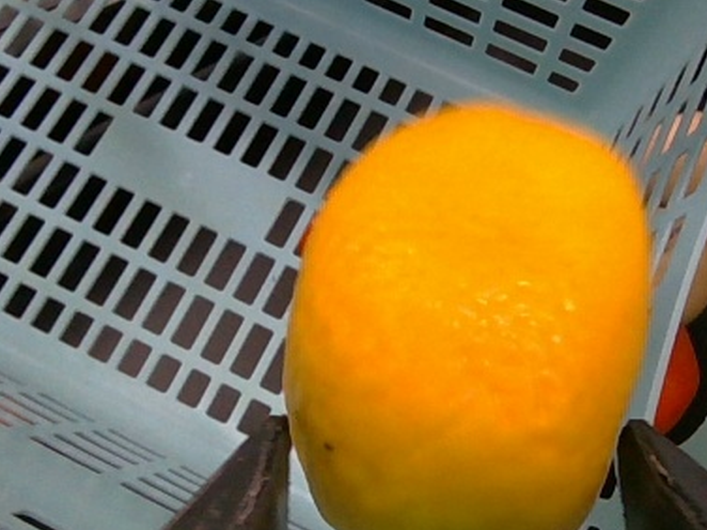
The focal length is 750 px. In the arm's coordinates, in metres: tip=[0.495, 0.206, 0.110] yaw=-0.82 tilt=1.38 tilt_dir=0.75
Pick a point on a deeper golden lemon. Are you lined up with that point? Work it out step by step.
Deeper golden lemon: at (471, 314)
Going straight down, the gripper lands at: (448, 446)
Gap right in the image ≈ 0.001 m
Gap up in the image ≈ 0.003 m
Image right, in the arm's axes = (cos(yaw), sin(yaw)) = (cos(-0.82), sin(-0.82)) = (0.682, -0.731)
Image up, in the arm's axes = (-sin(yaw), cos(yaw)) = (0.731, 0.682)
Move = gap right × image right + gap up × image up = 0.001 × (0.682, -0.731) + 0.003 × (0.731, 0.682) = (0.003, 0.001) m
Target = tip + move = (0.495, 0.206) + (0.003, 0.001) = (0.498, 0.207) m
Distance to move = √(0.003² + 0.001²) = 0.003 m
Lined up (within 0.02 m)? 0.003 < 0.02, so yes
